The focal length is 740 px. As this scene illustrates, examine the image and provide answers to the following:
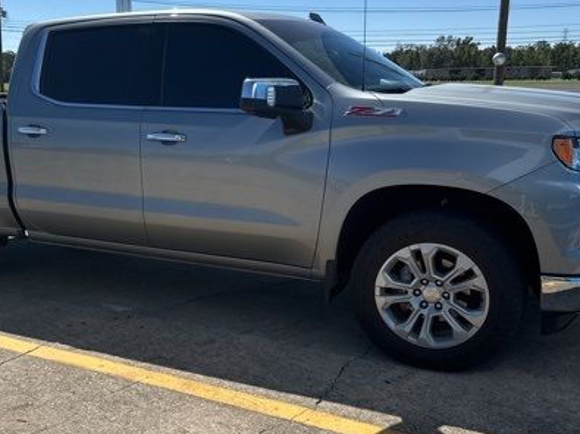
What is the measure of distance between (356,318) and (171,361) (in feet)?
3.97

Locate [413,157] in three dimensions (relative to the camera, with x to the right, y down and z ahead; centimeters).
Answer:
(62, -30, 387)

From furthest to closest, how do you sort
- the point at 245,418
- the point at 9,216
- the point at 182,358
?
the point at 9,216, the point at 182,358, the point at 245,418

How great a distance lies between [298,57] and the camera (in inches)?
168

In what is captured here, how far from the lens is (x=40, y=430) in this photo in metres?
3.29

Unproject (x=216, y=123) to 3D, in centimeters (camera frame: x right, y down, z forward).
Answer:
(-43, -55, 438)

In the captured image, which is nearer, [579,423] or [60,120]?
[579,423]

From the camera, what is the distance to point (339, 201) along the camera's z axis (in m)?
4.07

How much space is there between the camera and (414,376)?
399 centimetres

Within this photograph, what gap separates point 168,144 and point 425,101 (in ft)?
5.11

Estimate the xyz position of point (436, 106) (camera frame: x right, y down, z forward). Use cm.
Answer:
(74, -56, 387)

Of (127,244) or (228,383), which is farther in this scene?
(127,244)

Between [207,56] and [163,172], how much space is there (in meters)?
0.75

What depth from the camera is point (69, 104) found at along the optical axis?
4.92 metres

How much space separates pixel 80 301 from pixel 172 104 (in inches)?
65.7

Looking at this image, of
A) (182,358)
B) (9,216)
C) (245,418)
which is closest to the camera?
(245,418)

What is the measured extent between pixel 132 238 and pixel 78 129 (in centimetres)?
80

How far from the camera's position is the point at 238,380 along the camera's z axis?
3902 millimetres

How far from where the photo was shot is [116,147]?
4.68 metres

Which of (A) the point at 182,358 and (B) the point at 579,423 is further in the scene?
(A) the point at 182,358

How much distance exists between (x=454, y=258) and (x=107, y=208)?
2.24 m

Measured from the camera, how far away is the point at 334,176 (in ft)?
13.4

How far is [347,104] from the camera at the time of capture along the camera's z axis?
4060 millimetres
